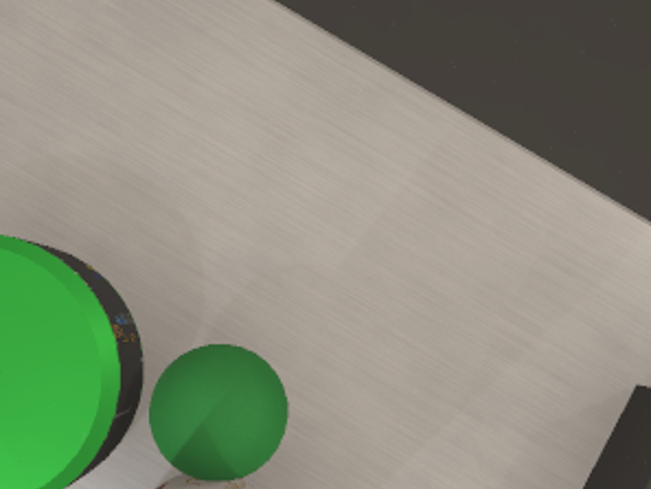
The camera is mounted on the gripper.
pixel (588, 428) observed depth: 9 inches
the ball at (218, 413) depth: 7 inches
3D distance between pixel (117, 86) and the ball at (218, 413): 5 inches
camera depth of pixel (595, 417): 9 inches
pixel (595, 417) to pixel (215, 207) straight line: 6 inches
distance pixel (588, 428) to pixel (364, 174): 5 inches
